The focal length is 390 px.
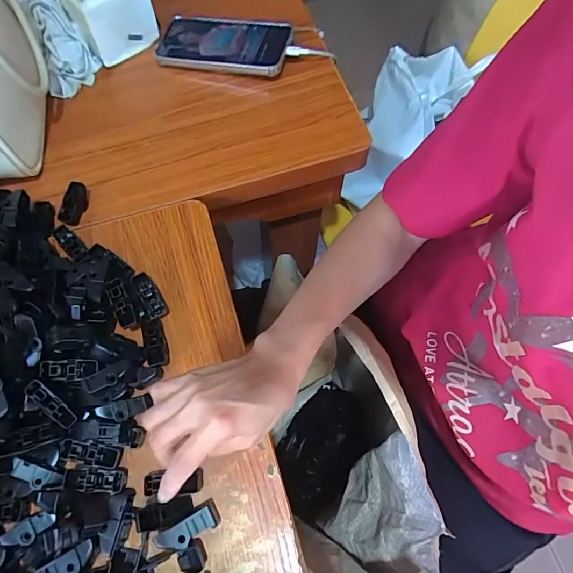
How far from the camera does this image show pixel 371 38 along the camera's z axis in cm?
155.9

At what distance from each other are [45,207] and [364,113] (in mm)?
542

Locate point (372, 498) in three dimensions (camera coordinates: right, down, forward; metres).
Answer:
(0.095, 0.238, 0.421)

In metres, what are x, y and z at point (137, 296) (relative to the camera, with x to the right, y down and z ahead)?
(-0.144, 0.012, 0.365)

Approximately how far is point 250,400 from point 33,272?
0.244 metres

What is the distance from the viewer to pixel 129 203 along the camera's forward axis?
43.5 cm

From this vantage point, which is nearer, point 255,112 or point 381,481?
point 381,481

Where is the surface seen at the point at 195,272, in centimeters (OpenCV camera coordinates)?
(-9.4, -1.2, 39.4)

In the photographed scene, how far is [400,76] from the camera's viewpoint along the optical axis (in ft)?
2.131

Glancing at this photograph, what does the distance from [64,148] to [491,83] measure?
0.441 metres

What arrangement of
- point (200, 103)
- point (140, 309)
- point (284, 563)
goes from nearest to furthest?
point (284, 563) → point (140, 309) → point (200, 103)

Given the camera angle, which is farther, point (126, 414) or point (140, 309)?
point (140, 309)

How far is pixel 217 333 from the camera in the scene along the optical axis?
366mm

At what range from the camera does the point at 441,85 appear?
75.2 centimetres

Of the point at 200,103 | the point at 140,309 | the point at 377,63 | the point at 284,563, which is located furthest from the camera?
the point at 377,63

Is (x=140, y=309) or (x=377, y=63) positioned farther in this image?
(x=377, y=63)

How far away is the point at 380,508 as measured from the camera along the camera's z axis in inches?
16.04

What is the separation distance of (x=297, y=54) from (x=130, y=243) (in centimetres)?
30.9

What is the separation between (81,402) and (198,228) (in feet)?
0.682

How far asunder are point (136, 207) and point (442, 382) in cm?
36.1

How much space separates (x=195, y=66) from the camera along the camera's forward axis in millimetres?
515

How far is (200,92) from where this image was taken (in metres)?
0.509

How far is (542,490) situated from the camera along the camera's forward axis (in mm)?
273
